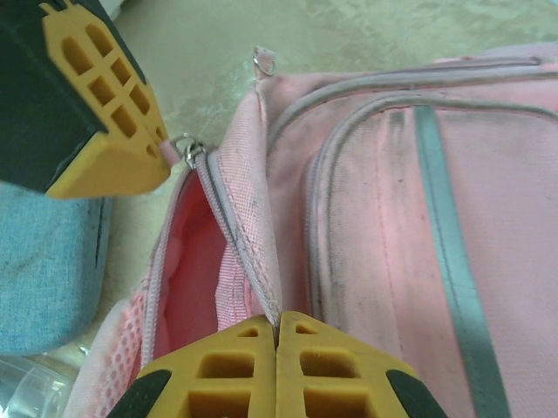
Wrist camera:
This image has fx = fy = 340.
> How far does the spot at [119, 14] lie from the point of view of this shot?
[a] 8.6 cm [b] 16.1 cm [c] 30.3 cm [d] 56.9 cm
[c]
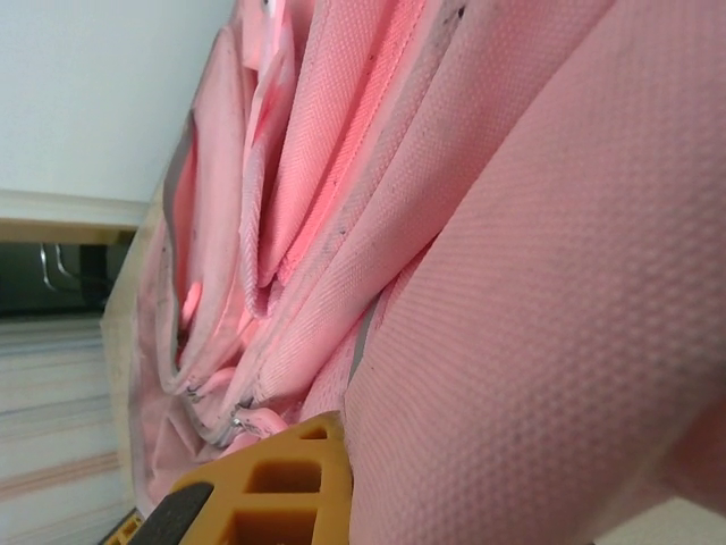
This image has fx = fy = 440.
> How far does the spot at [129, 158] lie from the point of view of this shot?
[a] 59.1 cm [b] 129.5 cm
[a]
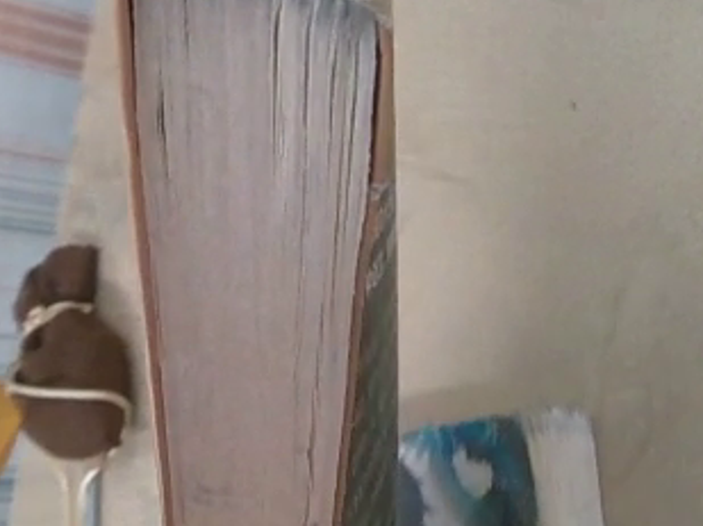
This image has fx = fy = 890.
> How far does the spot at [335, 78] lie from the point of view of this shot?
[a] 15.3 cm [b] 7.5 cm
[b]
